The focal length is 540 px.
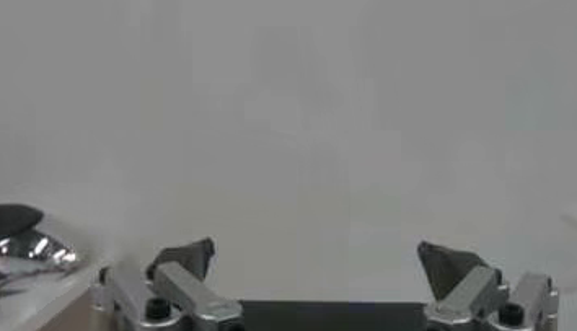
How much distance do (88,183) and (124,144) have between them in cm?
7.3

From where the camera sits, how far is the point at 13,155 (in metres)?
0.729

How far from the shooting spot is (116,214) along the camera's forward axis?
0.726 metres

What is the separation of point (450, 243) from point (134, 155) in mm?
425

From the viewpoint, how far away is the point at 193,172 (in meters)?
0.707

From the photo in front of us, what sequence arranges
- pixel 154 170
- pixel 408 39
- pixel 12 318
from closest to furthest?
pixel 12 318
pixel 408 39
pixel 154 170

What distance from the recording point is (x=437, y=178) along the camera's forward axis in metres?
0.677

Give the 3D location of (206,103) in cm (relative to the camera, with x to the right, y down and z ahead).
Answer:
(-10.6, -8.1, 69.2)

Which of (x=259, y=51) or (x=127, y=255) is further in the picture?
(x=127, y=255)

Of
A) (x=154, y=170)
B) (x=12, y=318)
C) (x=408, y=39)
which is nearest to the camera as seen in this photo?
(x=12, y=318)

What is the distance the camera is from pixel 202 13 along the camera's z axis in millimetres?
675

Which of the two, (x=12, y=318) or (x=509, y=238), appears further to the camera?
(x=509, y=238)

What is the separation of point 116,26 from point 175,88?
112mm

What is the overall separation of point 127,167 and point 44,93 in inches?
5.85

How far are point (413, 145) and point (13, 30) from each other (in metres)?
0.546

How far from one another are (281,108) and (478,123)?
0.248 metres

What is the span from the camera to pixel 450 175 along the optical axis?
26.57 inches

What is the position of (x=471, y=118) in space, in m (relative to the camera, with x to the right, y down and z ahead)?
(0.229, -0.059, 0.662)

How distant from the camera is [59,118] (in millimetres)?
715

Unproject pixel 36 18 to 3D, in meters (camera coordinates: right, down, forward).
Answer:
(-0.333, -0.194, 0.698)

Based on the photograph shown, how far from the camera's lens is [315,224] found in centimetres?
70.1

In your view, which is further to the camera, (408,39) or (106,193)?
(106,193)

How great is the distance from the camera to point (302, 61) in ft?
2.204
